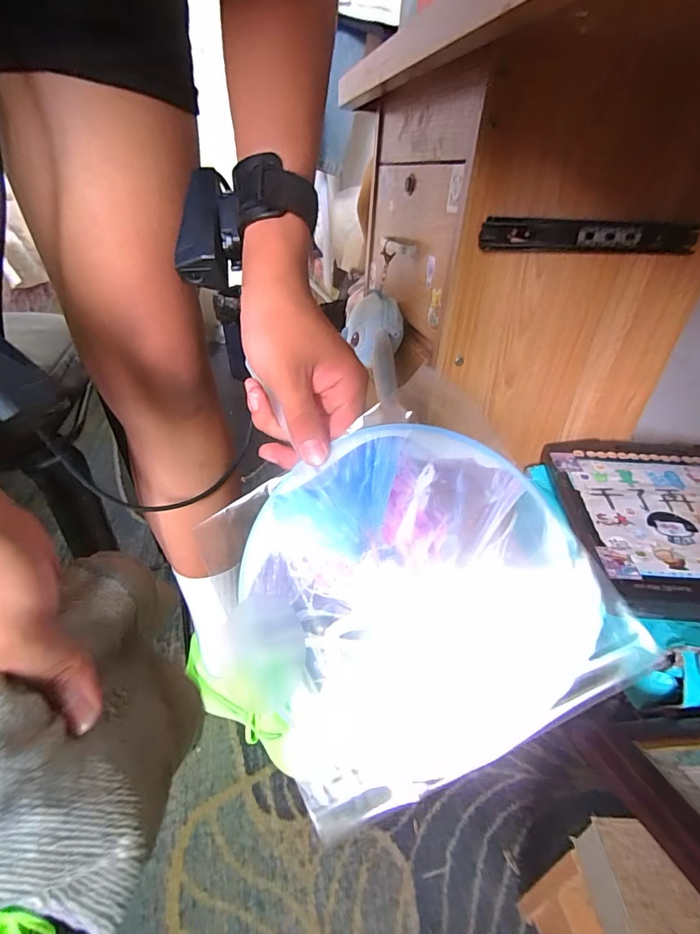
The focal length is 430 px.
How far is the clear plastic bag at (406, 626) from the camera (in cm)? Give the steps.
Edge pixels: (234, 702), (551, 504)
Real size ~ 19.8 cm
Size in the image = sqrt((551 - 234)**2 + (702 - 504)**2) = 374 px
Depth = focal length * real size / size in the image = 430 * 19.8 / 374 = 22.8 cm
